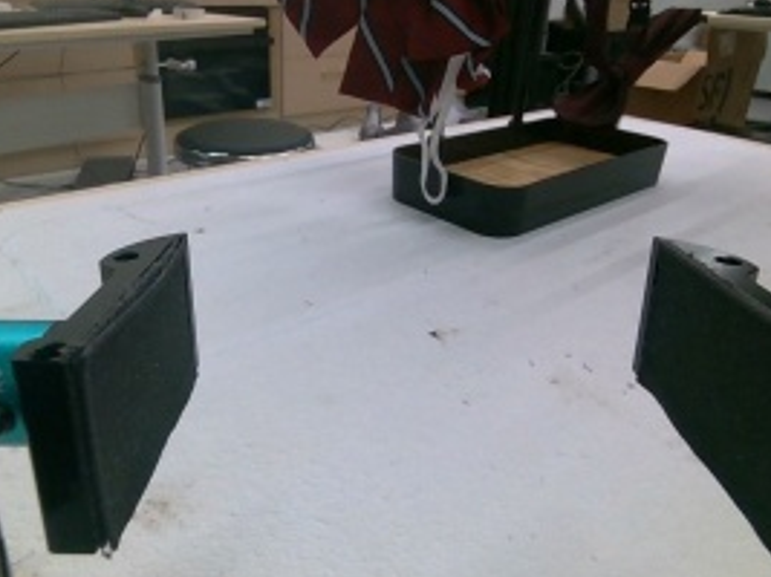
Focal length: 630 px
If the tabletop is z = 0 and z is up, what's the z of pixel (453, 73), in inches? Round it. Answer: 3
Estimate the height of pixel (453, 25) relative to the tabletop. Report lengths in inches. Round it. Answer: 4
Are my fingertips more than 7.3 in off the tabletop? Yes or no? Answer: no
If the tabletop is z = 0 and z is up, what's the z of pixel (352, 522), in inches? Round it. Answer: 0
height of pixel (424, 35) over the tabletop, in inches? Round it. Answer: 4
